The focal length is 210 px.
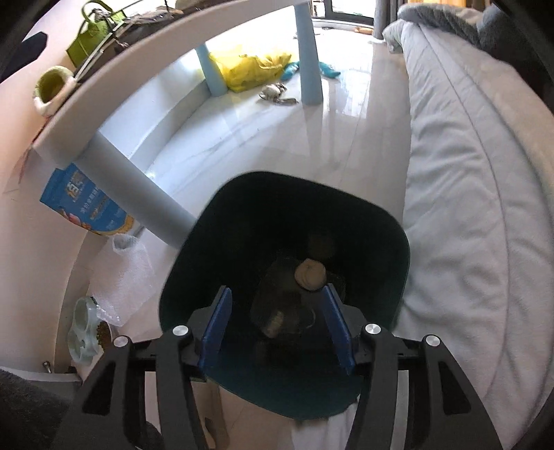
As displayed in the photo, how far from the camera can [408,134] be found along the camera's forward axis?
0.566 metres

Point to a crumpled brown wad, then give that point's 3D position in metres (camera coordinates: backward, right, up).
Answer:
(310, 275), at (-0.423, 0.068, -0.085)

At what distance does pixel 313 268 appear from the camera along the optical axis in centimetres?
42.4

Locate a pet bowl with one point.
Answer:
(82, 328)

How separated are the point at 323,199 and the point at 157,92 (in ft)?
2.729

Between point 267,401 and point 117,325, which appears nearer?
point 267,401

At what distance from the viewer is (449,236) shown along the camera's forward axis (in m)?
0.124

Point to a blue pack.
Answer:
(86, 204)

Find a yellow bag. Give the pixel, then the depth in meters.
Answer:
(253, 67), 0.703 meters

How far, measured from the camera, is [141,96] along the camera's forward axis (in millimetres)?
555

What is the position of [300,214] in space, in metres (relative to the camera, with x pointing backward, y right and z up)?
(-0.287, 0.032, 0.026)

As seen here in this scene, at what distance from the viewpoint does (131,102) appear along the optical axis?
1.742 feet

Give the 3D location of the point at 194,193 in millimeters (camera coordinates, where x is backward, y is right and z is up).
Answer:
(-606, -248, 122)

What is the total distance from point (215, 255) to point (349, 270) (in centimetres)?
23.2

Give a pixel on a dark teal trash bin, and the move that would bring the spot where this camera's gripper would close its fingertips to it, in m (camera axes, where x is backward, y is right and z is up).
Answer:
(398, 249), offset (-0.053, 0.118, 0.021)

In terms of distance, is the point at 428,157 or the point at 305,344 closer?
the point at 428,157

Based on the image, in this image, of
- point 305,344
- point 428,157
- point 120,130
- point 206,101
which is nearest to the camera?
point 428,157

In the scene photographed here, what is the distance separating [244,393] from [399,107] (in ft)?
3.118

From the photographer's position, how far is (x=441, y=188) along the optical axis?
6.14 inches

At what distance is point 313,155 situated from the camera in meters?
0.587

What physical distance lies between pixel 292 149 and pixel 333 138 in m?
0.139

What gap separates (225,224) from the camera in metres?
0.260
